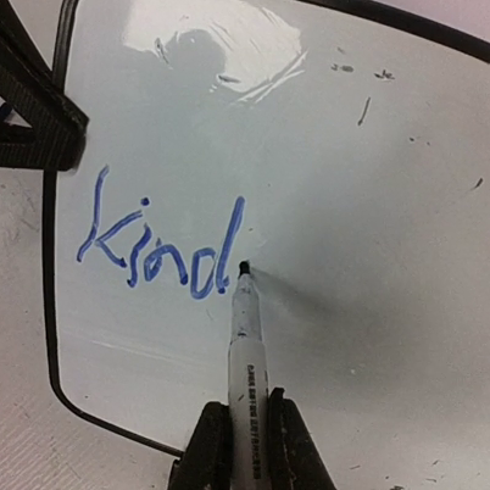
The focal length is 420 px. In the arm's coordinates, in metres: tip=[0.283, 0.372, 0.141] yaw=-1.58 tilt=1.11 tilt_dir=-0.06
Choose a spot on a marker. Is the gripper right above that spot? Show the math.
Marker: at (246, 347)
Where the gripper would land: (256, 420)
Gap right in the picture ≈ -0.003 m
Gap up in the picture ≈ 0.017 m
Picture right, in the arm's axes = (cos(yaw), sin(yaw)) = (cos(-1.58), sin(-1.58)) = (-0.009, -1.000)
Picture up, in the arm's axes = (-sin(yaw), cos(yaw)) = (1.000, -0.009)
Move = gap right · picture right + gap up · picture up = -0.003 · (-0.009, -1.000) + 0.017 · (1.000, -0.009) = (0.017, 0.003) m
New position = tip + move = (0.283, 0.372) + (0.017, 0.003) = (0.300, 0.375) m
Length of the move = √(0.017² + 0.003²) = 0.017 m
Lined up (within 0.02 m)? 0.017 < 0.02, so yes
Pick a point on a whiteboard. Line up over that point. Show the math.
Whiteboard: at (428, 198)
Where the gripper would land: (256, 420)
Gap right in the picture ≈ 0.049 m
Gap up in the picture ≈ 0.056 m
Picture right, in the arm's axes = (cos(yaw), sin(yaw)) = (cos(-1.58), sin(-1.58)) = (-0.009, -1.000)
Picture up, in the arm's axes = (-sin(yaw), cos(yaw)) = (1.000, -0.009)
Move = gap right · picture right + gap up · picture up = 0.049 · (-0.009, -1.000) + 0.056 · (1.000, -0.009) = (0.056, -0.050) m
New position = tip + move = (0.283, 0.372) + (0.056, -0.050) = (0.339, 0.322) m
Length of the move = √(0.056² + (-0.050)²) = 0.075 m
Lined up before moving (within 0.02 m)? 0.075 ≥ 0.02, so no
